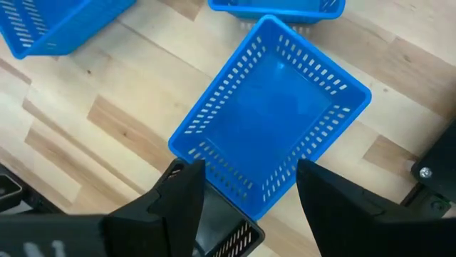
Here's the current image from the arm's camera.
(1) width of the blue basket? In m, please. No need to be exact. Format: JSON
Solution: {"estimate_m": 0.15}
(2) Depth to the blue basket, please. In m, please. No need to be exact. Format: JSON
Solution: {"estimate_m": 0.26}
